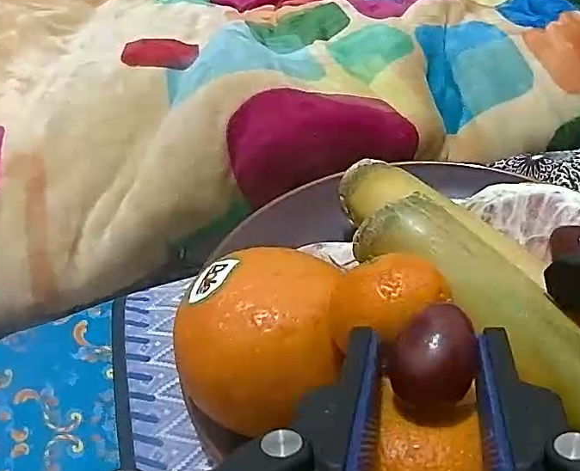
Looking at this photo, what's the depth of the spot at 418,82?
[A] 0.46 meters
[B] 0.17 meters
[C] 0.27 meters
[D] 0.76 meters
A
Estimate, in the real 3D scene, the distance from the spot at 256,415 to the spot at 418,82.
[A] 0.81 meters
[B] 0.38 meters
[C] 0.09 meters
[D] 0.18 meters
B
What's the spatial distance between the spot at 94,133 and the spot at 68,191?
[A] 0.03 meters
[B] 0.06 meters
B
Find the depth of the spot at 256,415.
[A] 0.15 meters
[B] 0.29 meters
A
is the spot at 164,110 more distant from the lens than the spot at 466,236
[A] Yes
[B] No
A
